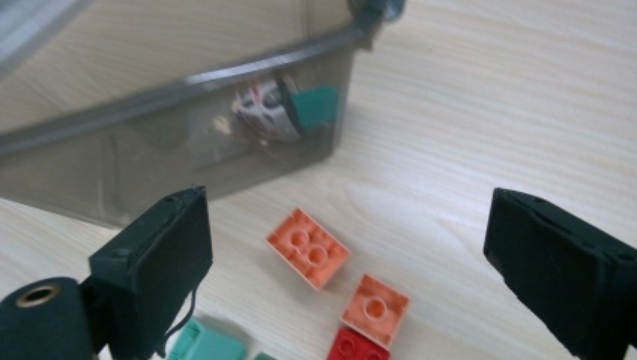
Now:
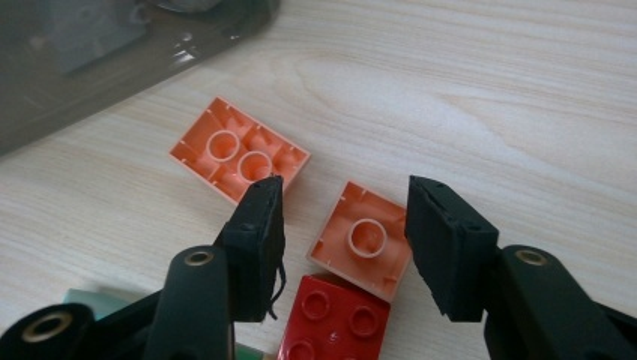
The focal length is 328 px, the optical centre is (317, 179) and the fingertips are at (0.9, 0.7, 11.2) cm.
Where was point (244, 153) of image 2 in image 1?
[310, 245]
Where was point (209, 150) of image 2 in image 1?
[289, 240]
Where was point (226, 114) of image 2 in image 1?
[301, 218]
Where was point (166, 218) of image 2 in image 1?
[250, 276]
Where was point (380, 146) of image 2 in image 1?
[394, 248]
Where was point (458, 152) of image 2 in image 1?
[443, 259]
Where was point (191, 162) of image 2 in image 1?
[277, 245]
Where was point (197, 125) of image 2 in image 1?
[283, 223]
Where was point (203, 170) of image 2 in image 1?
[284, 251]
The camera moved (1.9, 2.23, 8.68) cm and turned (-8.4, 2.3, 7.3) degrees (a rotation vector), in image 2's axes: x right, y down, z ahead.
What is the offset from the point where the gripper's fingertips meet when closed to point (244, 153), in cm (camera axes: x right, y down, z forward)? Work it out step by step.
In image 1: (310, 245)
Lens distortion: small
Without the rotation = (310, 245) rotated by (8.4, -2.3, -7.3) degrees = (302, 197)
Shift in x = 302 - 244 = 58 px
Pixels from centre = 302 - 317 = -15 px
Depth = (focal length · move right - pixels from centre · move ahead) / shift = (328 · 1.9 - (-15) · 8.68) / 58 = (623.2 - (-130.2)) / 58 = 753.4 / 58 = 13.0 cm
Right of the camera = (x - centre x) · depth / focal length = (244 - 317) · 13.0 / 328 = -2.9 cm
Down from the camera = (y - centre y) · depth / focal length = (153 - 179) · 13.0 / 328 = -1.0 cm
From the fingertips = (right, down, depth) - fingertips = (-2.9, -1.0, 13.0) - (0.9, 0.7, 11.2) = (-3.8, -1.7, 1.8) cm
Between the fingers? no
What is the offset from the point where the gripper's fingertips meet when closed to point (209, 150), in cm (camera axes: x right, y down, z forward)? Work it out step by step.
In image 1: (289, 240)
Lens distortion: small
Without the rotation = (289, 240) rotated by (8.4, -2.3, -7.3) degrees = (281, 195)
Shift in x = 281 - 209 = 72 px
Pixels from centre = 281 - 317 = -36 px
Depth = (focal length · move right - pixels from centre · move ahead) / shift = (328 · 1.9 - (-36) · 8.68) / 72 = (623.2 - (-312.48)) / 72 = 935.68 / 72 = 13.0 cm
Right of the camera = (x - centre x) · depth / focal length = (209 - 317) · 13.0 / 328 = -4.3 cm
Down from the camera = (y - centre y) · depth / focal length = (150 - 179) · 13.0 / 328 = -1.1 cm
From the fingertips = (right, down, depth) - fingertips = (-4.3, -1.1, 13.0) - (0.9, 0.7, 11.2) = (-5.2, -1.8, 1.8) cm
Between the fingers? no
